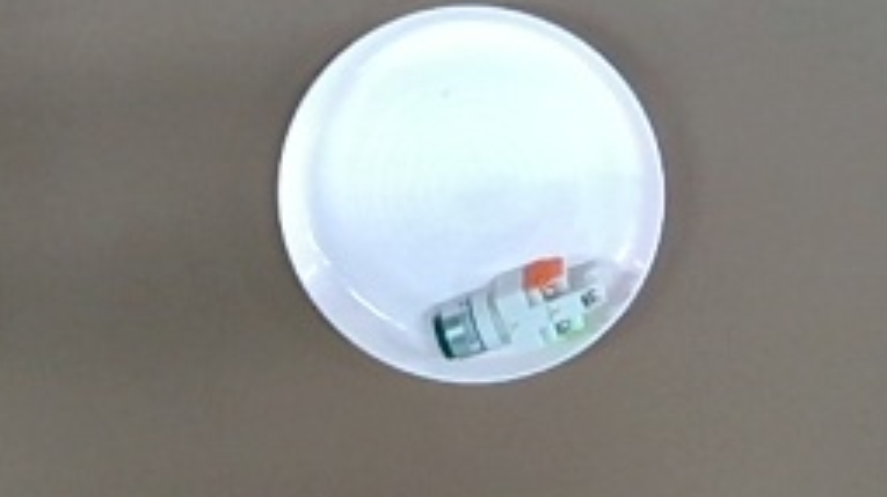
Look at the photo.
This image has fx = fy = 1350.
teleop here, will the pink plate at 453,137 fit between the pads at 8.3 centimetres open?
no
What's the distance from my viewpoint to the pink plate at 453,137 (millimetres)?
around 655 millimetres
